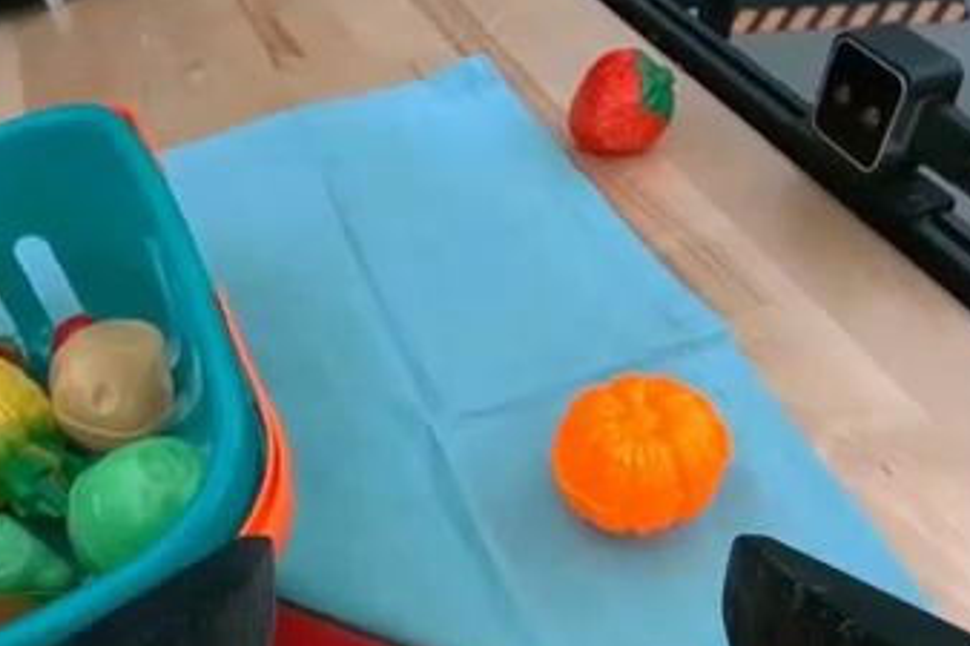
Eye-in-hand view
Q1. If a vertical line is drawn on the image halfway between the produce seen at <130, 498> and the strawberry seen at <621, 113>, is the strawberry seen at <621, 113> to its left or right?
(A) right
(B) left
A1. A

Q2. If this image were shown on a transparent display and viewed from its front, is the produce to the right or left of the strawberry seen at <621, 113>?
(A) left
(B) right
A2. A

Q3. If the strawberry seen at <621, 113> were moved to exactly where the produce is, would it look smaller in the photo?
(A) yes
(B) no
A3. B

